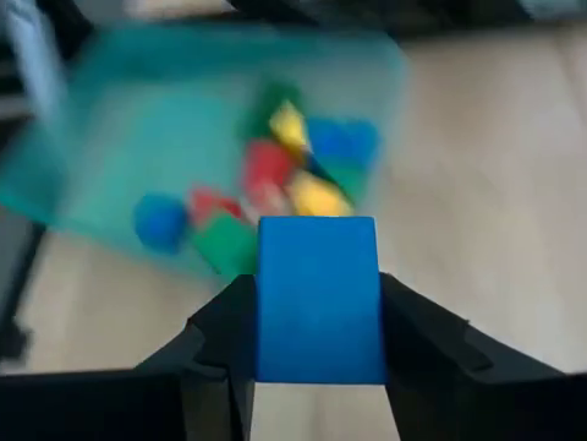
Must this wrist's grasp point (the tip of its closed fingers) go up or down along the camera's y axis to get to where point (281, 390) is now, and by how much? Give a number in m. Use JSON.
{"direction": "down", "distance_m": 0.083}

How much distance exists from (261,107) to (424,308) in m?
0.26

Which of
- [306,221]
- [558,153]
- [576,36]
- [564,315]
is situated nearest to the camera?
[306,221]

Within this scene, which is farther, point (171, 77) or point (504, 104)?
point (171, 77)

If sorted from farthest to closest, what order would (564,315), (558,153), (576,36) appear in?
1. (576,36)
2. (558,153)
3. (564,315)

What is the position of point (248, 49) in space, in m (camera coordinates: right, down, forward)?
(-0.037, -0.142, 0.328)

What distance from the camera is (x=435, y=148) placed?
0.977ft

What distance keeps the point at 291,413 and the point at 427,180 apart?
180 millimetres

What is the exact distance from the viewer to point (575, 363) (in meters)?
0.22

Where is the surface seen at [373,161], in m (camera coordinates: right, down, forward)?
(0.060, -0.045, 0.302)

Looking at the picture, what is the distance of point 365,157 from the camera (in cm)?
29.8

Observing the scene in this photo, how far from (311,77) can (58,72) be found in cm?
22.1

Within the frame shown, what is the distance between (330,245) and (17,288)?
0.31 meters

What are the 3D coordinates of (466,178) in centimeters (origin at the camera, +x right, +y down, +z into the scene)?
(12.1, -3.0, 28.3)

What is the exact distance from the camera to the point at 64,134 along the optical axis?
31.6 centimetres

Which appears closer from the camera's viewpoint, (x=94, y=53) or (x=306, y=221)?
(x=306, y=221)

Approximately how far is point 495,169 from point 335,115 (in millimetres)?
127

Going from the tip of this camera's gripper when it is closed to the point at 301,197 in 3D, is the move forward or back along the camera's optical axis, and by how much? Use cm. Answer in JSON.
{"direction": "forward", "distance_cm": 15.4}

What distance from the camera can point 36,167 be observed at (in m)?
0.29

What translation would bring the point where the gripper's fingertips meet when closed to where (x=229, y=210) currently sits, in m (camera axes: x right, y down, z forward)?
(-0.052, -0.026, 0.170)

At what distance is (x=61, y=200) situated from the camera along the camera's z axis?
322 millimetres

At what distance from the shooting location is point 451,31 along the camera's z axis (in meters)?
0.34

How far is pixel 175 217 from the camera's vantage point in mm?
292

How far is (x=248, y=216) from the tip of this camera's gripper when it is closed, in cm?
16.5

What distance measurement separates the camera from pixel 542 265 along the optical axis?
9.77 inches

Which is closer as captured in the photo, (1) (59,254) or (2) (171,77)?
(1) (59,254)

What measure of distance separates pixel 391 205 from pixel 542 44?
19.5 centimetres
